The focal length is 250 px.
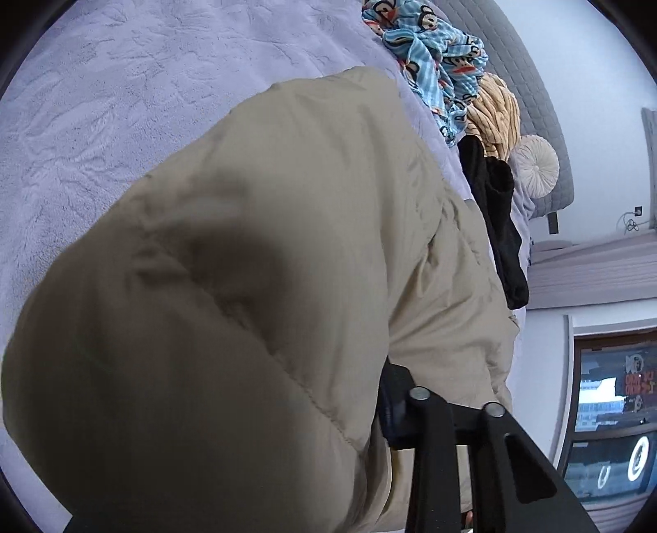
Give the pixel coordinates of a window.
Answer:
(612, 410)

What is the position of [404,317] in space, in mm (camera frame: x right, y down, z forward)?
(43, 22, 143)

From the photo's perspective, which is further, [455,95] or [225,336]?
[455,95]

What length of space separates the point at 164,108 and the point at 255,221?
89 mm

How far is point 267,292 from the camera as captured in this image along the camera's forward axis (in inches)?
2.80

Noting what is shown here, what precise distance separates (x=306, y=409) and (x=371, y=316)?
39mm

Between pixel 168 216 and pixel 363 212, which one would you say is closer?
pixel 168 216

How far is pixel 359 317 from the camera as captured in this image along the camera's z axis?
84mm

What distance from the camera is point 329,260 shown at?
8.0cm

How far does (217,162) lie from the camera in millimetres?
76

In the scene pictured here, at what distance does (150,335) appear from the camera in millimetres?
62

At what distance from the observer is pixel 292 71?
0.472 feet

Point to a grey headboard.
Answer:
(526, 82)

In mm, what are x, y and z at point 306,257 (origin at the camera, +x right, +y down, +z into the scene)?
(-7, -7, 76)

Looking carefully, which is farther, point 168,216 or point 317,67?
point 317,67

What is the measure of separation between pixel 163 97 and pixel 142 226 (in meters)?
0.075

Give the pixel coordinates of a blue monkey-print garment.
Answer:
[435, 62]

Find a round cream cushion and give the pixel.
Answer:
(536,162)

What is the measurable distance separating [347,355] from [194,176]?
0.080 meters

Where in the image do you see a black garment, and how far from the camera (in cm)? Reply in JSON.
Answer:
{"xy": [497, 222], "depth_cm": 44.7}

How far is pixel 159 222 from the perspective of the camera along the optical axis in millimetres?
69

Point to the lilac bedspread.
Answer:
(123, 103)

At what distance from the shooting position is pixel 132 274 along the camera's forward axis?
0.066 meters
